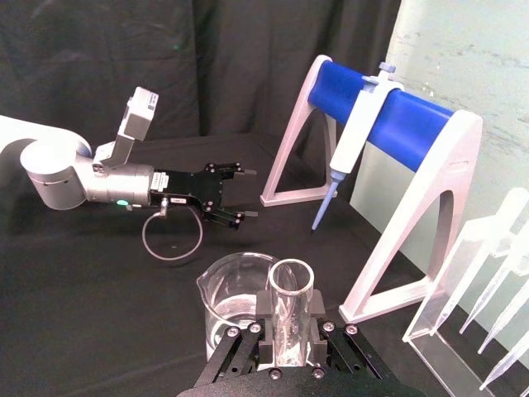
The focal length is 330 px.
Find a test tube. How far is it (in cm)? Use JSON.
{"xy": [296, 302], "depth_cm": 13.7}
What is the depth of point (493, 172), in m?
0.662
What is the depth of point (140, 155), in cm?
76.6
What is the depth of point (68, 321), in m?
0.389
